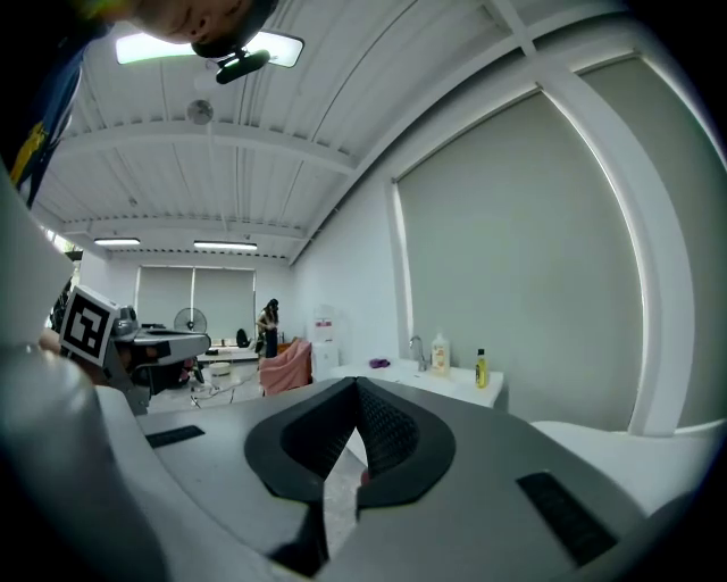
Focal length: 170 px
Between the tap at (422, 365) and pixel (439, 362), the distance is 0.15 meters.
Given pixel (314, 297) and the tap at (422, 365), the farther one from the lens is pixel (314, 297).
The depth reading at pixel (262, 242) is 3.38 meters.
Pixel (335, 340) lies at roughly 2.08 meters from the camera.
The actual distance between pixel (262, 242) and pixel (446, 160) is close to 3.64 meters.
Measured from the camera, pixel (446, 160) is 1.14 meters away.
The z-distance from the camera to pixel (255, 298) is 3.91 meters.
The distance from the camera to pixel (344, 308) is 2.07 meters.
